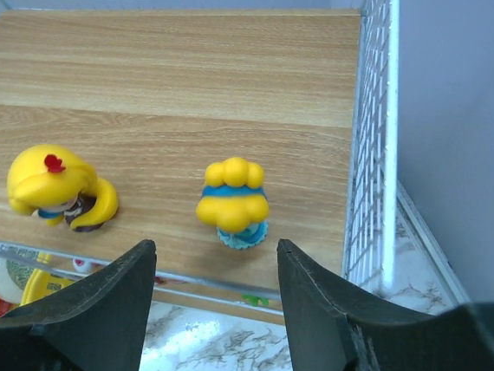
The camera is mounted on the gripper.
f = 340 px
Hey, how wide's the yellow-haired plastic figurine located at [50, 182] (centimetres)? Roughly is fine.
5 centimetres.
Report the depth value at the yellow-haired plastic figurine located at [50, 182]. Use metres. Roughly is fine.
0.14 metres.
